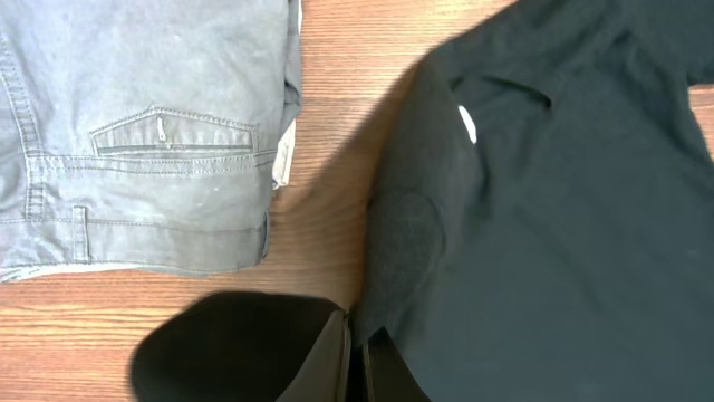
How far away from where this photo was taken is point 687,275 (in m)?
0.367

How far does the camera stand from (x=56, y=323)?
0.364 metres

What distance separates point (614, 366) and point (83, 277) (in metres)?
0.550

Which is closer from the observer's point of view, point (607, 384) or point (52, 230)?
point (52, 230)

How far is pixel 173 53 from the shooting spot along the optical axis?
0.248m

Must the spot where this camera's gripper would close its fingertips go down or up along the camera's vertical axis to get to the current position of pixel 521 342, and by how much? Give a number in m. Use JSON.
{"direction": "down", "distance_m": 0.110}

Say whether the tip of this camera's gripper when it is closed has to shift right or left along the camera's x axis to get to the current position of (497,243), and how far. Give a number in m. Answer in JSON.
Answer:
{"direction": "right", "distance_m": 0.141}

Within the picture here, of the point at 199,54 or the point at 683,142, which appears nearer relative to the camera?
the point at 199,54

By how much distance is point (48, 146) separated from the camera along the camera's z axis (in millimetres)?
281

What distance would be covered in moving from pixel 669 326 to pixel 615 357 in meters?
0.064

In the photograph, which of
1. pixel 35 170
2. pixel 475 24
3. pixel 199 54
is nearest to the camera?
pixel 199 54

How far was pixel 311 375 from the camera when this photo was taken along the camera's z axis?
62 mm

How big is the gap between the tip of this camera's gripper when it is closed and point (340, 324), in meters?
0.013

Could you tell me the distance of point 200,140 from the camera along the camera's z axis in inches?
10.37

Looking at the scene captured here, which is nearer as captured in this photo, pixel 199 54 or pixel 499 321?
pixel 199 54

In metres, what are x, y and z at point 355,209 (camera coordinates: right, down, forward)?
(-0.003, 0.007, 0.362)

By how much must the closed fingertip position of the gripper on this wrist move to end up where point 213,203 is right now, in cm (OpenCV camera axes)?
(-11.1, -3.2, 18.4)

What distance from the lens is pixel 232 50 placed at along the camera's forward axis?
25.2cm

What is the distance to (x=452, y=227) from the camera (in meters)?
0.359

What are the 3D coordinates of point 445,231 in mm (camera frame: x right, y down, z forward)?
(85, 29, 354)

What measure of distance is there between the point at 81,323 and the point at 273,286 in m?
0.200

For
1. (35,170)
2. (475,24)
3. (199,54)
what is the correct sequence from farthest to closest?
(475,24), (35,170), (199,54)

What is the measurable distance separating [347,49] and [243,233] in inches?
8.03

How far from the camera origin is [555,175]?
14.44 inches

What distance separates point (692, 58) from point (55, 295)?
0.678 metres

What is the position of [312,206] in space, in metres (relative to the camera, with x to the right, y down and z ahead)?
(-0.045, 0.004, 0.361)

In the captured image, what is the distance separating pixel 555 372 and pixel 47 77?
519 millimetres
